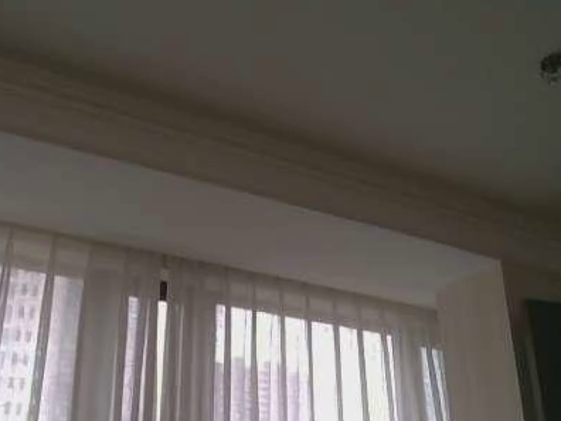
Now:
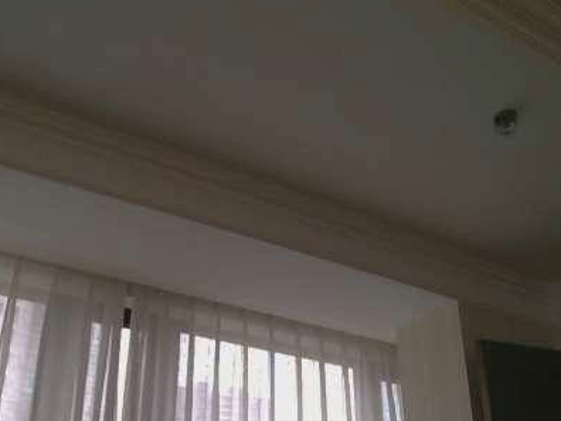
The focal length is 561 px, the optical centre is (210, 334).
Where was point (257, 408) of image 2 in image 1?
[295, 382]
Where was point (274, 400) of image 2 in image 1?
[312, 371]
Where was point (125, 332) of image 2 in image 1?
[162, 306]
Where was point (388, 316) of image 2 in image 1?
[428, 281]
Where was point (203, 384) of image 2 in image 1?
[241, 358]
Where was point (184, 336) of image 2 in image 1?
[221, 308]
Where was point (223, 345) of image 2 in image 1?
[259, 315]
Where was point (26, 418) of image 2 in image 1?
[67, 397]
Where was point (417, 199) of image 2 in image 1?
[455, 156]
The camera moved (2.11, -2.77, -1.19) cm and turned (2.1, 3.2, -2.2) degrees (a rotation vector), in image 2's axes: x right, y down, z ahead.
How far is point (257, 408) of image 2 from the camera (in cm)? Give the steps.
In image 1: (295, 382)
Lens distortion: small
Without the rotation = (295, 382) rotated by (-2.1, -3.2, 2.2) degrees = (261, 405)
Shift in x = 261 - 257 = 4 px, too small to triangulate
Depth by eye: about 297.9 cm
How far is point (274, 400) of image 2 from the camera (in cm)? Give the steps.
In image 1: (312, 371)
Lens distortion: small
Without the rotation = (312, 371) rotated by (-2.1, -3.2, 2.2) degrees = (278, 395)
Shift in y = 395 - 400 = -5 px, too small to triangulate
Depth by eye: about 303.5 cm
